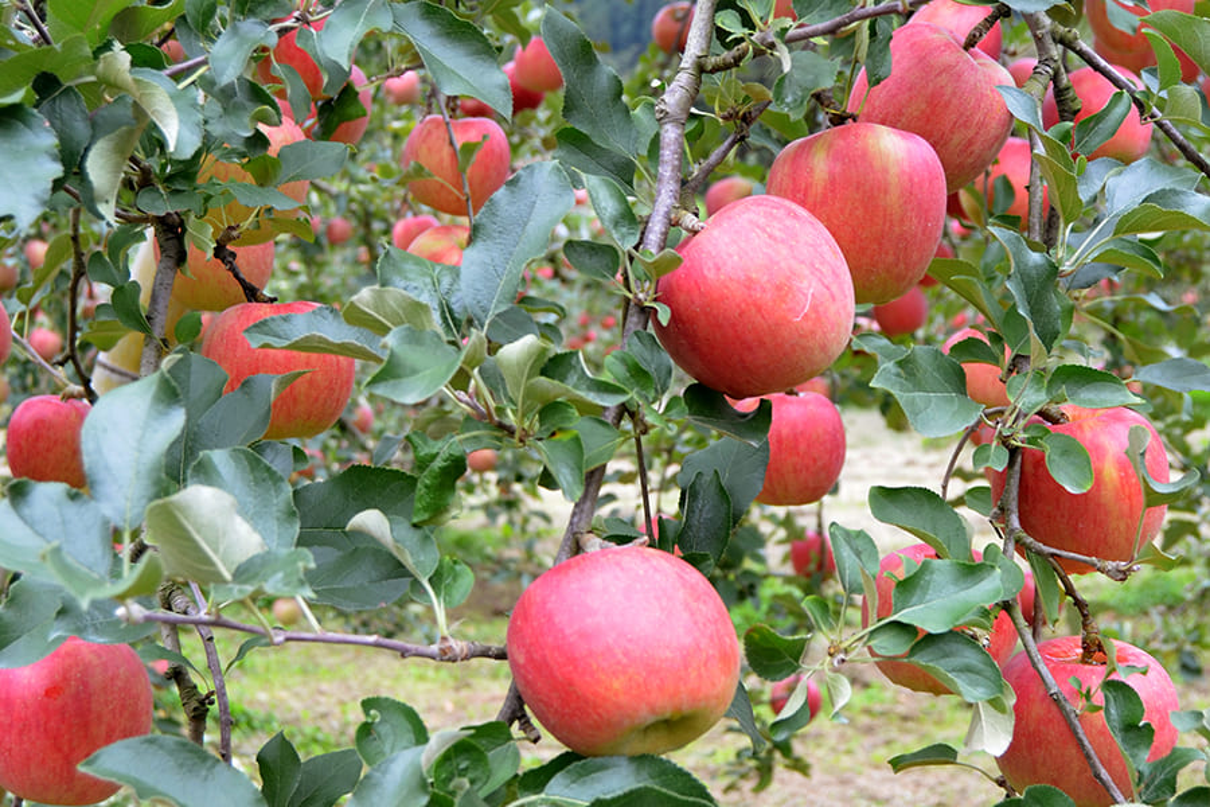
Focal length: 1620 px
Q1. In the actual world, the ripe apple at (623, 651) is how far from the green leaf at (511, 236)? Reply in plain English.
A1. Close to 17.7 cm.

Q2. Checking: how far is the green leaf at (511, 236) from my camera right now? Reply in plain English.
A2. Depth: 66.7 cm.

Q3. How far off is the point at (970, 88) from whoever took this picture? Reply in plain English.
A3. I'd say 87.2 cm.

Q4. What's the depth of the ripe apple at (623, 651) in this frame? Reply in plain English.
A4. I'd say 61.3 cm.

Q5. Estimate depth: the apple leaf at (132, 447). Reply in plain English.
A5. It's about 57.6 cm away.

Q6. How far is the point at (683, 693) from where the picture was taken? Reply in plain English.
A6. Its depth is about 61.5 cm.

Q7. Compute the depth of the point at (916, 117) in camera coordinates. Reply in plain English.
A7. 87.8 cm or so.

